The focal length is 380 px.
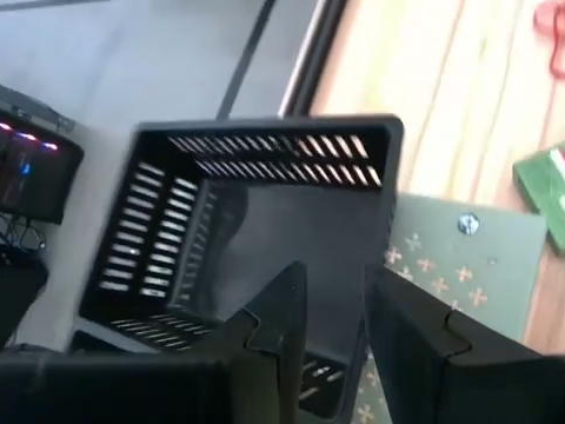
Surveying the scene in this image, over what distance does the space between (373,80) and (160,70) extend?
76.76 inches

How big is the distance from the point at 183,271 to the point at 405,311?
0.184m

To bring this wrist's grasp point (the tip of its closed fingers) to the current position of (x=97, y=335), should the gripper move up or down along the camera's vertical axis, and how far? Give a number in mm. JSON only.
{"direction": "down", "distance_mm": 39}

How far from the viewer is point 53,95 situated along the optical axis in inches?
103.35

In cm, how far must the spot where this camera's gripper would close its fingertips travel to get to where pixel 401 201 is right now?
9.0

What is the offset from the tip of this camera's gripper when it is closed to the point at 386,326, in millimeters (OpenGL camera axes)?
(7, -5, 25)

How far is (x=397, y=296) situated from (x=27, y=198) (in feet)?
8.047

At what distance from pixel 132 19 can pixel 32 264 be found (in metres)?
1.551

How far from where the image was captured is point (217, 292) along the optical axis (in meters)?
0.226

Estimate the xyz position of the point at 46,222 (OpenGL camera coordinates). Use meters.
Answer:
(-1.316, -0.057, -2.185)

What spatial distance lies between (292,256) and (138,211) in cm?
8.6

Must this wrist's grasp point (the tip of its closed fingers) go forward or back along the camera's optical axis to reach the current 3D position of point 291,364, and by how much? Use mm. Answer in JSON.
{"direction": "back", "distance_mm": 32}

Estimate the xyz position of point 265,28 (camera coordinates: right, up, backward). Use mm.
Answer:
(-76, 834, -1746)

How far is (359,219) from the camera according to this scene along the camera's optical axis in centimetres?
19.4

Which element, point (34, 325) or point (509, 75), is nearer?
point (509, 75)

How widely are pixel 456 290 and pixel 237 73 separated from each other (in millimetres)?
1754

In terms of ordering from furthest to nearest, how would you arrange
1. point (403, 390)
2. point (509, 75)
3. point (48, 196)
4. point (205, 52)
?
point (48, 196) > point (205, 52) > point (509, 75) > point (403, 390)

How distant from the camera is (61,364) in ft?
0.117

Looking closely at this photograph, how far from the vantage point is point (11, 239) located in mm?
2218

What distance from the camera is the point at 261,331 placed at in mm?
66

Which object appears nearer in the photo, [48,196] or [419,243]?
[419,243]

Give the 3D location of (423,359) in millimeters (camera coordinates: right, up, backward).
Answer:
(25, -26, -65)

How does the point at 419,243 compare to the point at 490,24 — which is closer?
the point at 419,243

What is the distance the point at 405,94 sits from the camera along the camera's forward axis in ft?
1.217

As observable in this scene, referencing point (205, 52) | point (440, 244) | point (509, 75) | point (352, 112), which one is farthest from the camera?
point (205, 52)

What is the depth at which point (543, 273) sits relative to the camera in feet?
0.887

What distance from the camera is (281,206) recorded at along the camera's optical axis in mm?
219
